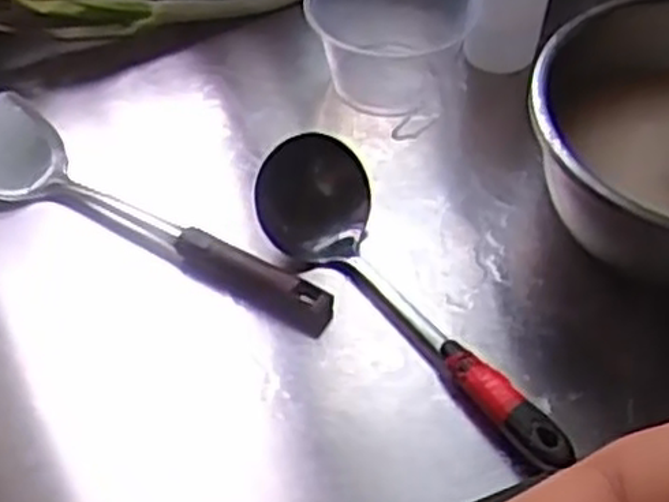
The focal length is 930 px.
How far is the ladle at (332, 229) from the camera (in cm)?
65.3
